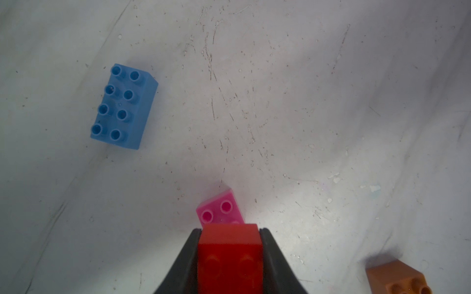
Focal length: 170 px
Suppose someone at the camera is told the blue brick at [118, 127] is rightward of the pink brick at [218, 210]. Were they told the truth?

No.

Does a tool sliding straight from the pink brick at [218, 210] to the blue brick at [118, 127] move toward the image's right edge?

No.

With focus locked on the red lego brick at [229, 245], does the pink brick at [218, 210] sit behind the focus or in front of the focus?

Behind the focus.

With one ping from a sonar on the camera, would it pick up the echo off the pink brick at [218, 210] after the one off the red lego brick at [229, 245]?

Yes.

